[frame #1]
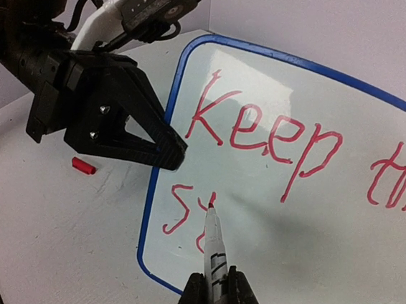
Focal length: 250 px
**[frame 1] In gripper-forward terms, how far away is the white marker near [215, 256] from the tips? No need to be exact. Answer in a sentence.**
That'd be 10 millimetres.

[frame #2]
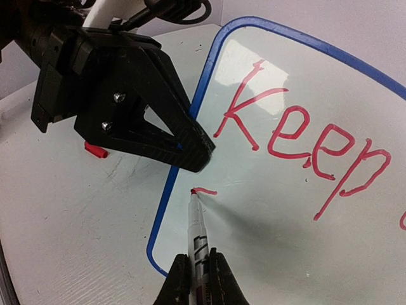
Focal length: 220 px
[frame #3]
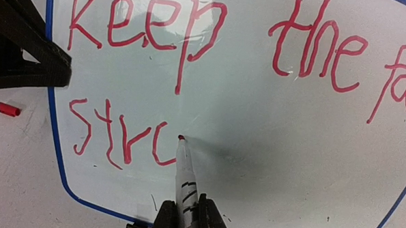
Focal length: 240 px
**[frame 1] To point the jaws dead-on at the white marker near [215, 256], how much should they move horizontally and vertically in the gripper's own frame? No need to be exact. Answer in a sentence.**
The offset is 2 millimetres to the left and 7 millimetres up.

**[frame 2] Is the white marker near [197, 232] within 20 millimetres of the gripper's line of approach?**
yes

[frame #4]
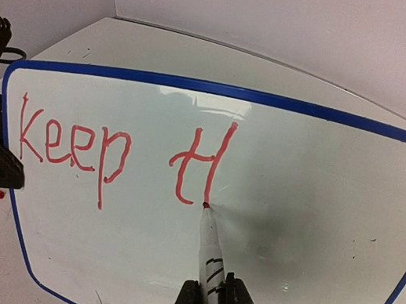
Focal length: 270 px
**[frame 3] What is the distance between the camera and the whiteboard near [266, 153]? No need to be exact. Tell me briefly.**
Roughly 134 millimetres from the viewpoint.

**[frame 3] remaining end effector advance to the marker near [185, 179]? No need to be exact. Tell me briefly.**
Around 16 millimetres to go.

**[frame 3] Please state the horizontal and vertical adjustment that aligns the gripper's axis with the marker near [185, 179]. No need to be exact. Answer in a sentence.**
Translate 2 millimetres to the left and 4 millimetres up.

